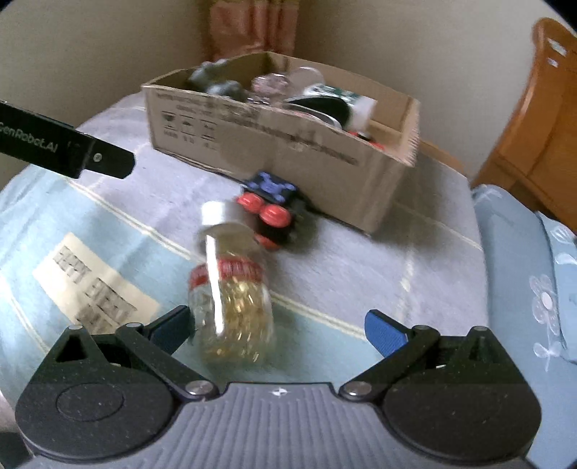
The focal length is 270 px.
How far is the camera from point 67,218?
191mm

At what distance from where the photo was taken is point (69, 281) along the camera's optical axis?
15.7 centimetres

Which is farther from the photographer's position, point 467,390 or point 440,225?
point 440,225

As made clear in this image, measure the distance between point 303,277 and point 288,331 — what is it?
0.042m

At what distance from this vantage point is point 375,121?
1.173 ft

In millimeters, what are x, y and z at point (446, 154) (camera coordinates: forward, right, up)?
(372, 284, 157)

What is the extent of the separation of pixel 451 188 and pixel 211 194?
305mm

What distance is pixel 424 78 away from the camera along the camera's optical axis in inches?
25.25

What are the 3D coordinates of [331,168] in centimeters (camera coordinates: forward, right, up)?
(18.8, 3.9, 5.8)

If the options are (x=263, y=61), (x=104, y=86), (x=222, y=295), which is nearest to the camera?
(x=222, y=295)

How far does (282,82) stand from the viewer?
1.094 ft

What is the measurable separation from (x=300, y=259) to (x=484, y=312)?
0.182m

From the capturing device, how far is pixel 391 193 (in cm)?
17.9

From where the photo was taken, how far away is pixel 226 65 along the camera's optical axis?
240 millimetres

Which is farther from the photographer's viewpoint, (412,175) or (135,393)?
(412,175)

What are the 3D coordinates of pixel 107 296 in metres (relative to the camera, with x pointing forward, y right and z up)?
(0.157, -0.118, -0.034)

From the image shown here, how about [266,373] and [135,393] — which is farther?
[266,373]

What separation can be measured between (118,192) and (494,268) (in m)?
0.574

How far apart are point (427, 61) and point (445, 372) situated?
3.027ft

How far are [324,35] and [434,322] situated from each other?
3.079 ft

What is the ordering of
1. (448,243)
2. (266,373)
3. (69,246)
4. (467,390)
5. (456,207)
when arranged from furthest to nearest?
(456,207)
(448,243)
(69,246)
(266,373)
(467,390)

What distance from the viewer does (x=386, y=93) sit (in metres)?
0.320

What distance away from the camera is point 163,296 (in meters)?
0.165
